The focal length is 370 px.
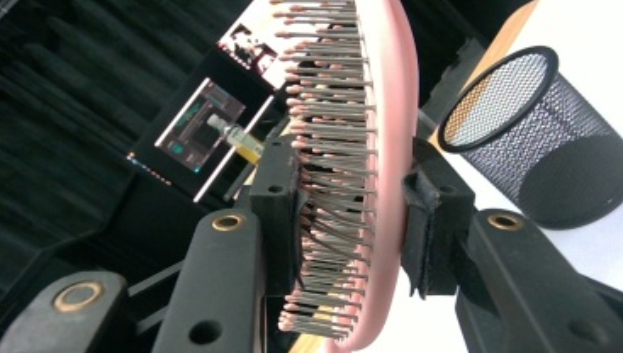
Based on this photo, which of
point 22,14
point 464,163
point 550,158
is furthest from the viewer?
point 22,14

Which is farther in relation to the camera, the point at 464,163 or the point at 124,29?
the point at 124,29

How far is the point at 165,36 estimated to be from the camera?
1.962m

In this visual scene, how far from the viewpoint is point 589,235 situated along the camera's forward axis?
231 mm

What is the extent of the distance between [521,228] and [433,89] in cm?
247.9

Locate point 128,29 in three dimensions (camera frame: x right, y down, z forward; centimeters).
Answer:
(-94.6, -75.9, 191.7)

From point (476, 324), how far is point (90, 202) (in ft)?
6.834

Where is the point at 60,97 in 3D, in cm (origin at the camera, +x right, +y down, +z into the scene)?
(-122.7, -38.6, 181.7)

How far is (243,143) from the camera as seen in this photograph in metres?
1.294

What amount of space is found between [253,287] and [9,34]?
2.337 meters

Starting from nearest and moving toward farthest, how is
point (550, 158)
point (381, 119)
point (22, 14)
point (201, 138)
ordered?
point (381, 119) < point (550, 158) < point (201, 138) < point (22, 14)

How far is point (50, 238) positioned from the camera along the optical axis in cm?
177.1

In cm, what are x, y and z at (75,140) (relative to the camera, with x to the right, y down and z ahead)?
(-115.8, -17.9, 182.4)

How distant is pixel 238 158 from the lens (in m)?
1.632

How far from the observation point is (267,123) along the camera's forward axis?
1684 mm

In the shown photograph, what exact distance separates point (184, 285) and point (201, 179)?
159.0 cm

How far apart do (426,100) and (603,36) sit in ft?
6.759

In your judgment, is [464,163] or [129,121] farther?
[129,121]

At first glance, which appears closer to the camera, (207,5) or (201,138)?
(201,138)

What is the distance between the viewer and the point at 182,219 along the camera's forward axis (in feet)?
5.194

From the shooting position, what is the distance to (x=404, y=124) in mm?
88

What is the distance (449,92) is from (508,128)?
2143 millimetres

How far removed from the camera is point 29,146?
177.0 cm
